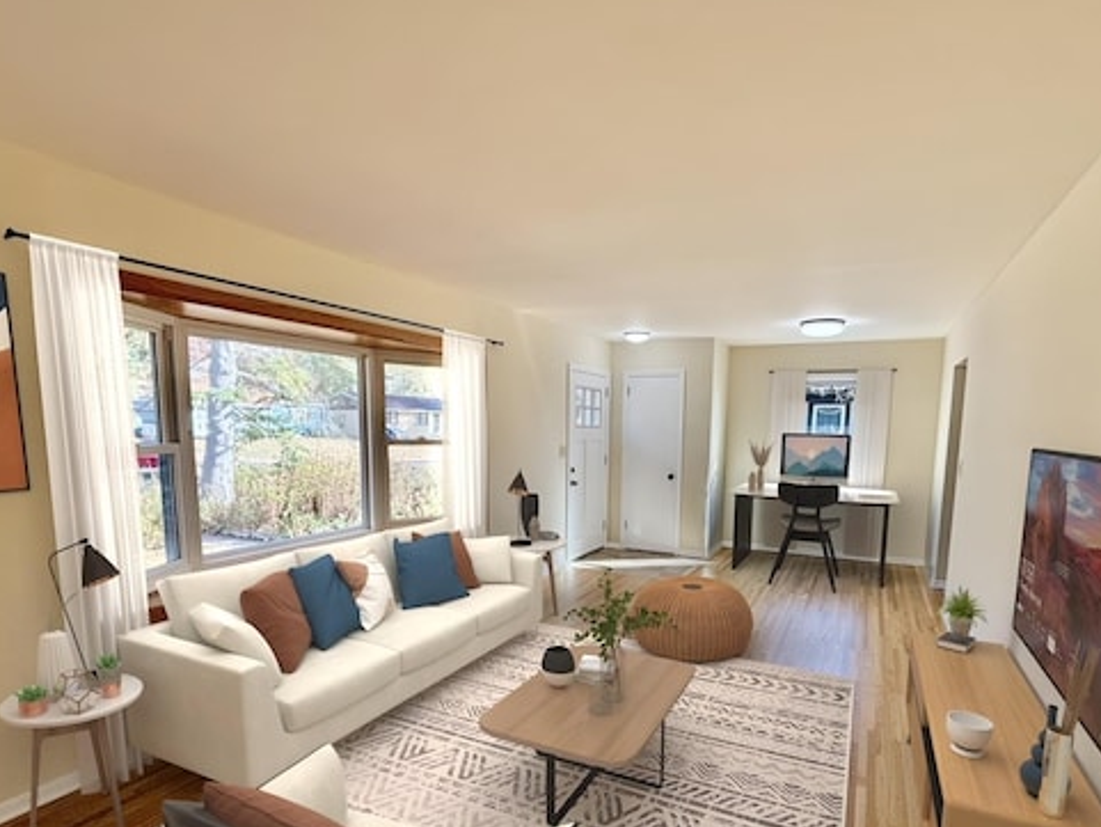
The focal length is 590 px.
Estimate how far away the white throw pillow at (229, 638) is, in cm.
233.1
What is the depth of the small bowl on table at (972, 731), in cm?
177.1
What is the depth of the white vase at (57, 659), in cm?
213.9
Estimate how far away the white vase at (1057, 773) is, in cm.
148.4
